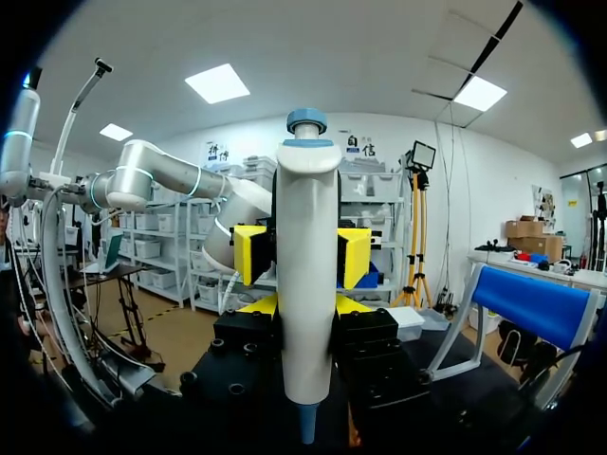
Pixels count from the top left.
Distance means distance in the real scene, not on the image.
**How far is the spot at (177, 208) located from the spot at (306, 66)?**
214 cm.

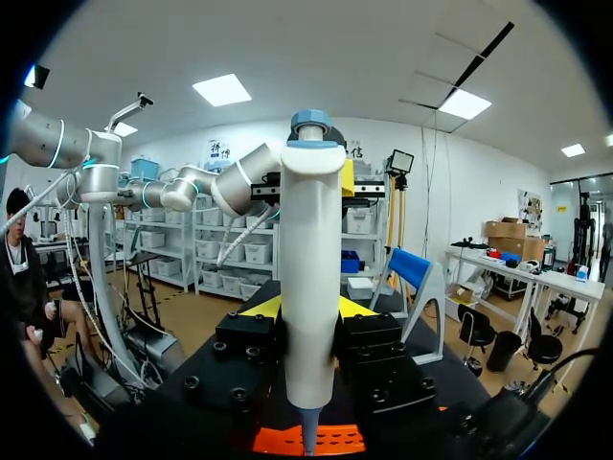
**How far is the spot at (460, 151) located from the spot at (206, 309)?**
435 cm.

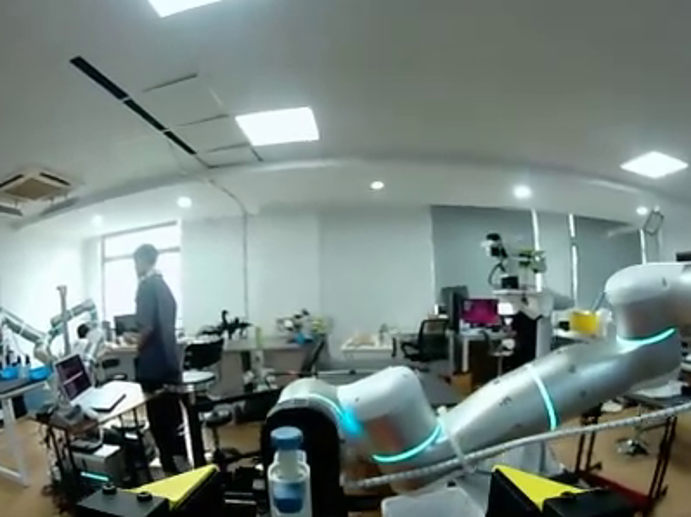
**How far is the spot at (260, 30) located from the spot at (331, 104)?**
100 cm.

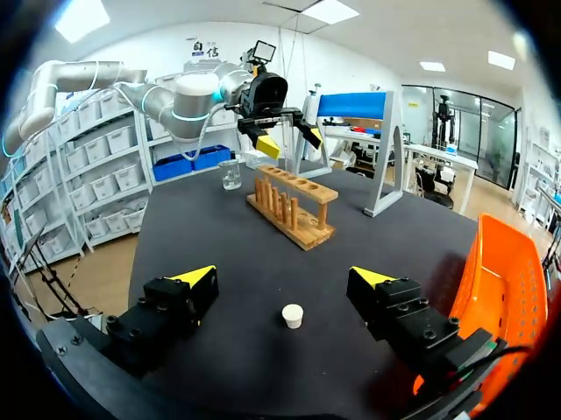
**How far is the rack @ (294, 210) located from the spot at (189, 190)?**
45 cm.

